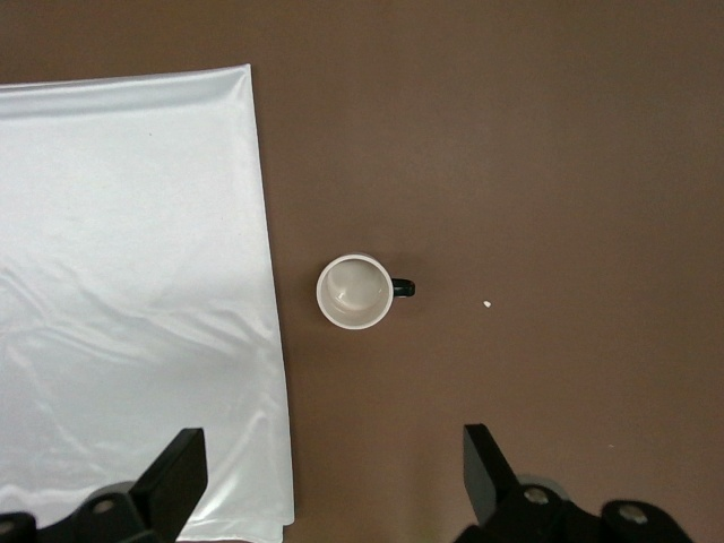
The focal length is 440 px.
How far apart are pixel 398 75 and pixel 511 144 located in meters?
0.181

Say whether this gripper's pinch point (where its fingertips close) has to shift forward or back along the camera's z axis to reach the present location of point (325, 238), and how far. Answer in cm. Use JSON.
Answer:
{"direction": "forward", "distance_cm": 45.8}

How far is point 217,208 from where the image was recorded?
0.615m

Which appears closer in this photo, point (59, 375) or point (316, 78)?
point (316, 78)

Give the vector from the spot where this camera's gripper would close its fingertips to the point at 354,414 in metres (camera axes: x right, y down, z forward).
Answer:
(-0.004, 0.153, 0.493)

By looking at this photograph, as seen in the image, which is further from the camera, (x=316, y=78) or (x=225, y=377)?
(x=225, y=377)

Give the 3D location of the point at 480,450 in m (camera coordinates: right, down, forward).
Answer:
(0.034, 0.053, 0.129)

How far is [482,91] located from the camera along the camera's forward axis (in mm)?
592

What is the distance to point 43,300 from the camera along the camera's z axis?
0.633 metres

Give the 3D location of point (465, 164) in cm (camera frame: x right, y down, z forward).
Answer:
(13.9, -15.1, 60.5)

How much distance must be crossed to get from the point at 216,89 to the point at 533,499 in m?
0.623

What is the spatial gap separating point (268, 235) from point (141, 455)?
0.393 metres

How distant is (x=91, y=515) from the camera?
99 mm

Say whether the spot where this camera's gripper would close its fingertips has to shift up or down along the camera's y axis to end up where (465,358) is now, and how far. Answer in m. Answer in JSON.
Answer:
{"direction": "down", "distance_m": 0.065}

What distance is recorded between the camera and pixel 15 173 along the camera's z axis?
0.608 m

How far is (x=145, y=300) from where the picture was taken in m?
0.633

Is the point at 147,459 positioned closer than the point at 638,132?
No

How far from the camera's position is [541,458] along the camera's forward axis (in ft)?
2.183

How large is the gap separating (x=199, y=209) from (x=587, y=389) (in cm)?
62.5

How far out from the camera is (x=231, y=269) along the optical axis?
24.67 inches

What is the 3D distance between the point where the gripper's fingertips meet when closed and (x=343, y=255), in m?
0.469

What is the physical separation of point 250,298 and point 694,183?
64.6 centimetres

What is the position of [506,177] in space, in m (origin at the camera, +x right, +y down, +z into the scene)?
(0.197, -0.134, 0.607)

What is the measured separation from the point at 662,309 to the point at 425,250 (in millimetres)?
357

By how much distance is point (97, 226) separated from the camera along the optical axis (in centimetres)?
61.9
